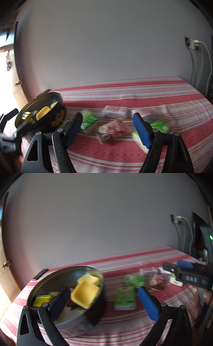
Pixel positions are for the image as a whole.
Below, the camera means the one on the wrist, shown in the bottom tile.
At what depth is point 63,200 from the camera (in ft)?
1.144

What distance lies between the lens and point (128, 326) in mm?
122

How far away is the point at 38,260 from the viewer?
493 millimetres

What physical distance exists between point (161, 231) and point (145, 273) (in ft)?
1.470

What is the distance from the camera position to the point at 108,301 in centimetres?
19.8

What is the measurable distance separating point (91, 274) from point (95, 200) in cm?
42.1

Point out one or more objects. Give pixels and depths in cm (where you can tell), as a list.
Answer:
- yellow packet (42, 298)
- dark phone (40, 274): 42.2 cm
- round metal tin (40, 288): 21.4 cm

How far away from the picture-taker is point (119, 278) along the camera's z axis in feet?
0.927

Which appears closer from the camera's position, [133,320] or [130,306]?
[133,320]

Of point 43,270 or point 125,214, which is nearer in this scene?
point 125,214

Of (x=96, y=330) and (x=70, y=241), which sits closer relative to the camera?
(x=96, y=330)

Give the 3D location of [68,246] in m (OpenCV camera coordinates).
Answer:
(-0.230, -0.112, 0.476)

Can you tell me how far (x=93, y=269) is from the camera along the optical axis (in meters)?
0.253

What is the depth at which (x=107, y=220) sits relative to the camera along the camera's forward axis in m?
0.428

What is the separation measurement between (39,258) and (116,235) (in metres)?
0.587

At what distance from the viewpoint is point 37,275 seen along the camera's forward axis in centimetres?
42.9

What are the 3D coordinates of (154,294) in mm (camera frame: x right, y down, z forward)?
(136, 82, 177)

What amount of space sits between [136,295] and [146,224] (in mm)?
467
